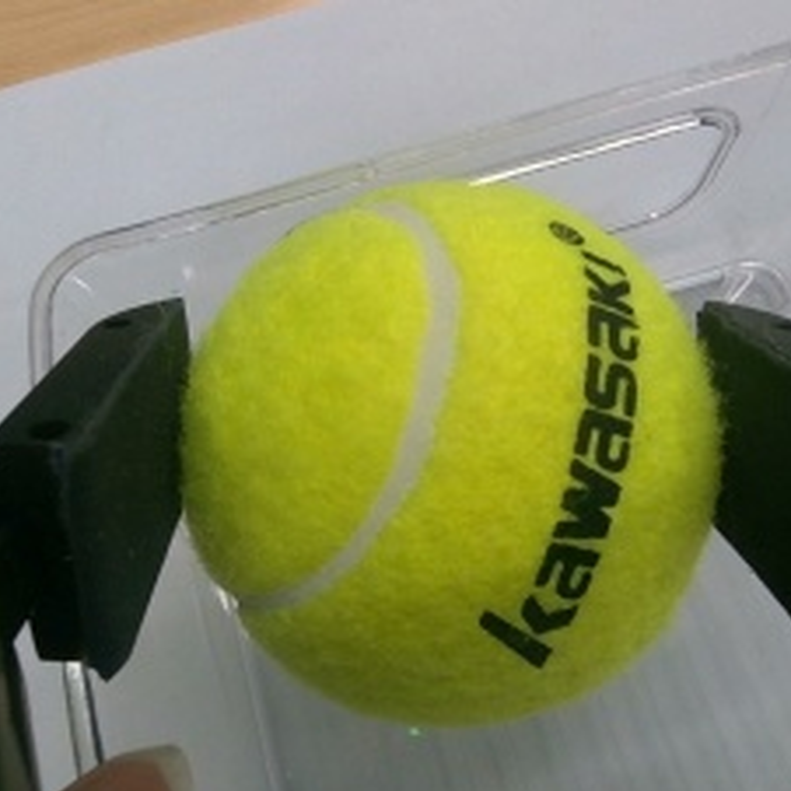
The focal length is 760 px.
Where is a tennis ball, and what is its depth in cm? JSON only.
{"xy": [449, 453], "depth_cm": 8.1}
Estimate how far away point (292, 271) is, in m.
0.093
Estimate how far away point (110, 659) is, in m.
0.083
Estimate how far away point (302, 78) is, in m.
0.225
